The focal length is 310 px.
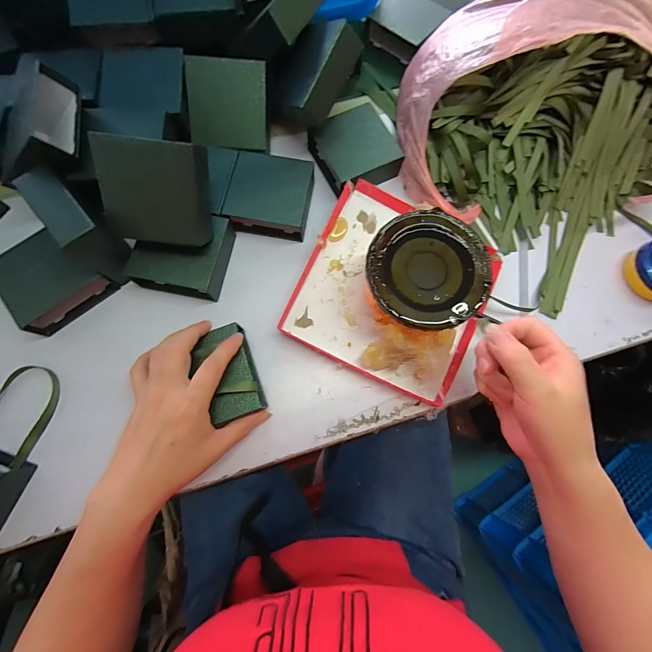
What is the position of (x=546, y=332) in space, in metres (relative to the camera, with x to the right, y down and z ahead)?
(0.178, 0.005, 0.248)

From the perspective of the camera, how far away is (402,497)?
41.8cm

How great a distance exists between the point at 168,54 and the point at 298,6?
0.158 metres

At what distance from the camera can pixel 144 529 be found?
251 mm

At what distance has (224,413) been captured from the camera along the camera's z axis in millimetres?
293

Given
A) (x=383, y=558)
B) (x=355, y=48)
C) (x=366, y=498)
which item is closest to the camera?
(x=355, y=48)

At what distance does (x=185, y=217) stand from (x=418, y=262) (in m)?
0.233

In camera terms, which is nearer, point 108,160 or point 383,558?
point 108,160

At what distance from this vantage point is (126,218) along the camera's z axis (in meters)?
0.305

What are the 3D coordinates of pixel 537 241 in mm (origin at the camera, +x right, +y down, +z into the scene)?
(267, -107, 387)

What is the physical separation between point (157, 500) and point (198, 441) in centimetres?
5.3

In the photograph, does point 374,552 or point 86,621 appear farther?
point 374,552

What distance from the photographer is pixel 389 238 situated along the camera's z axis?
29.4cm

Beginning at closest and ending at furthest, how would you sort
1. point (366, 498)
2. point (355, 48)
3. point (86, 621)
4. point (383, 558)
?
point (86, 621) → point (355, 48) → point (383, 558) → point (366, 498)

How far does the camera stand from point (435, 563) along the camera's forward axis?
1.297 ft

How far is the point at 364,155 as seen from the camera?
0.372 m

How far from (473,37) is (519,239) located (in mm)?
233

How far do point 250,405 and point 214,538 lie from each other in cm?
26.9

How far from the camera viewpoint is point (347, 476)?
0.445 m

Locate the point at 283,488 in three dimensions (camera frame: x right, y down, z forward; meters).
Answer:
(-0.064, 0.244, 0.460)

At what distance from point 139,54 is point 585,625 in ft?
2.377

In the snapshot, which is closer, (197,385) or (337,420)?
(197,385)

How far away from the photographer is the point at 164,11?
0.360m
